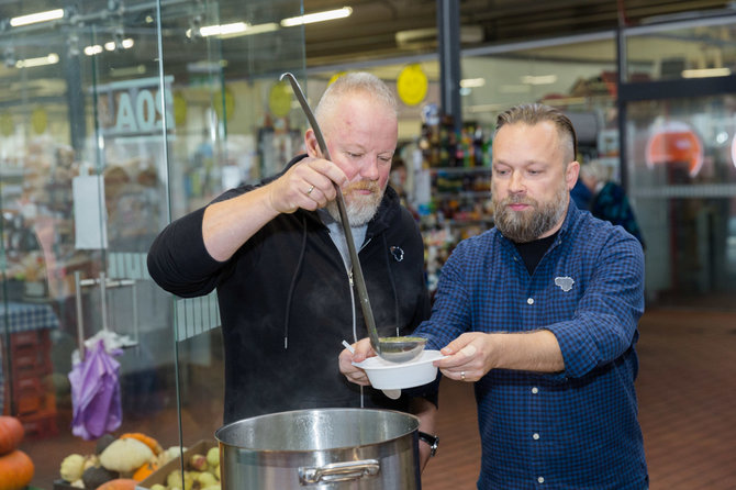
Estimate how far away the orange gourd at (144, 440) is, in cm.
391.4
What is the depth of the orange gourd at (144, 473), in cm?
366.4
